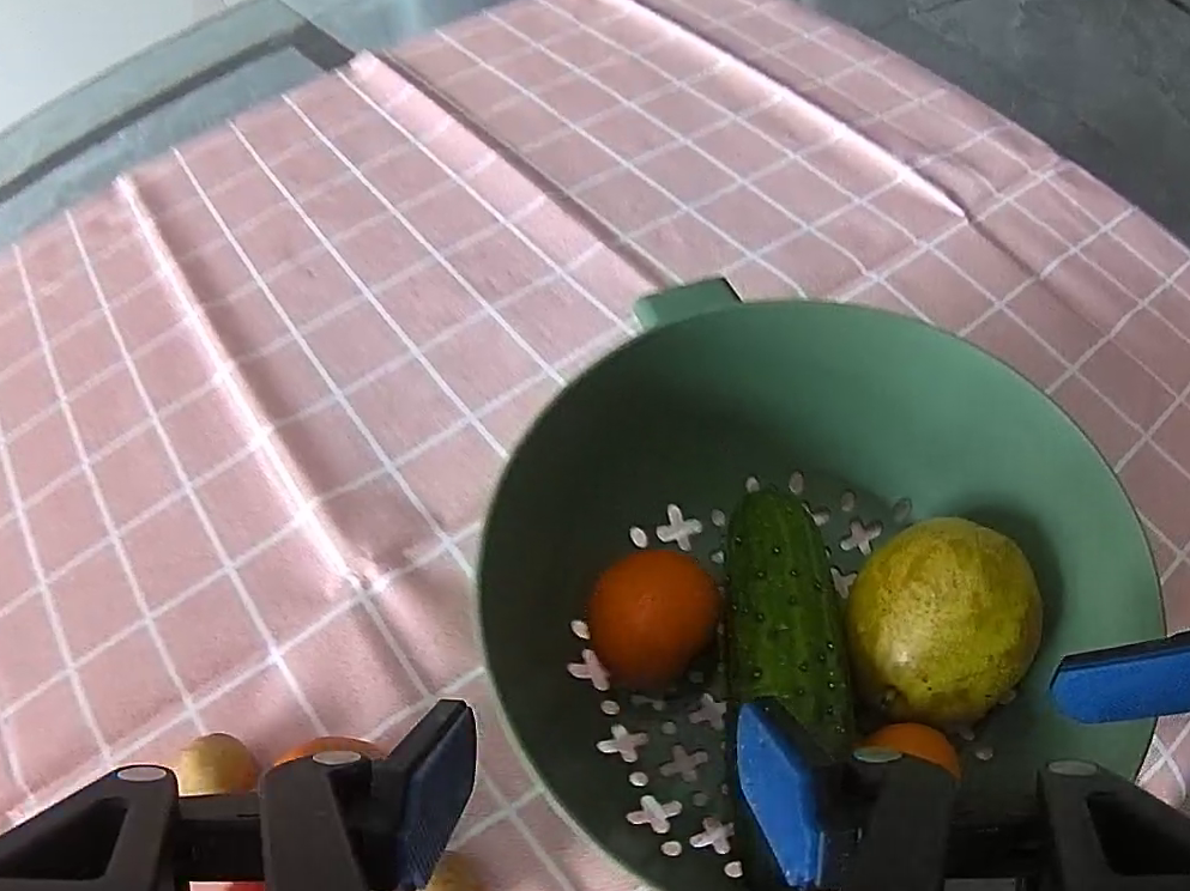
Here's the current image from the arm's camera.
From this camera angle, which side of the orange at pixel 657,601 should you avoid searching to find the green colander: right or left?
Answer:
Left
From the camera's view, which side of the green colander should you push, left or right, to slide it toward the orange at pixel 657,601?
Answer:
Right
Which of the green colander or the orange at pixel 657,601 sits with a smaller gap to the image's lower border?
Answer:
The orange
